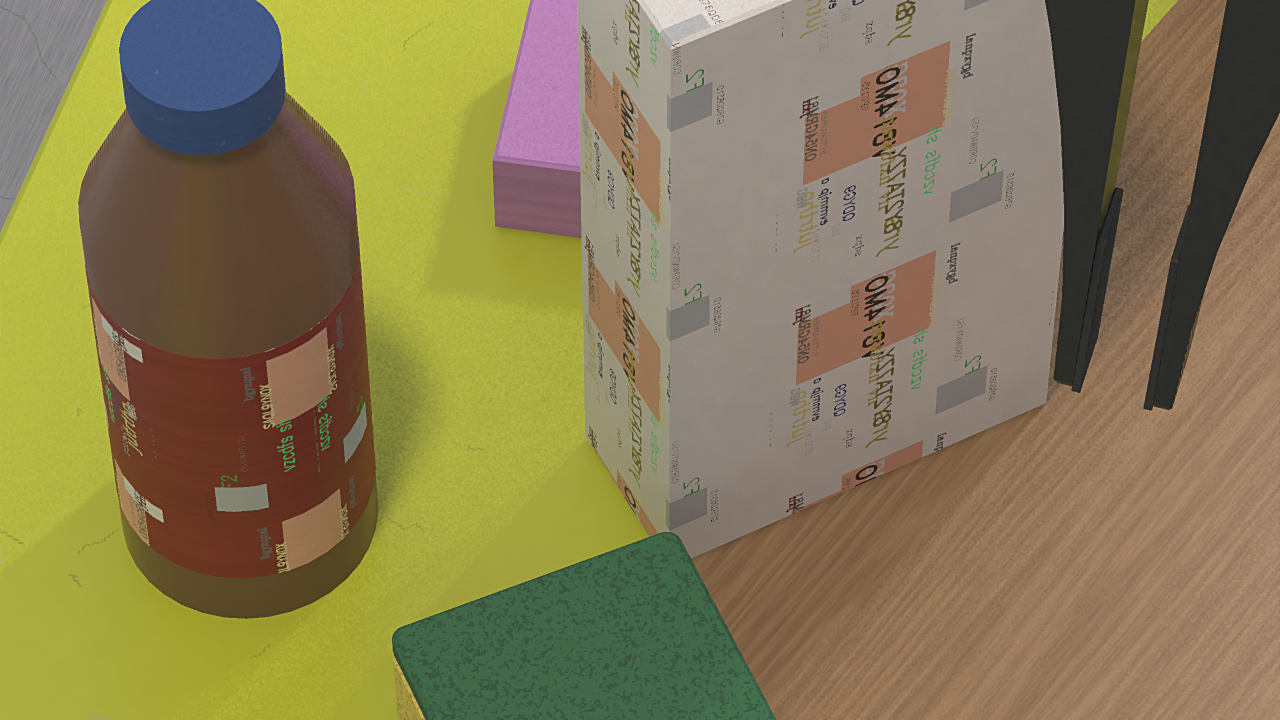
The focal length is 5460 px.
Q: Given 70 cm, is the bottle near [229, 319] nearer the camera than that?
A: no
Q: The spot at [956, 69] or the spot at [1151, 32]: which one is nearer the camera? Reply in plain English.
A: It looks like the spot at [956, 69] is nearer.
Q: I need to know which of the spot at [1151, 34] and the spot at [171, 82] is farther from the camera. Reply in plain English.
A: The spot at [1151, 34], I'd say.
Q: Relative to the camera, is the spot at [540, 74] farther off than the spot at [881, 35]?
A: yes
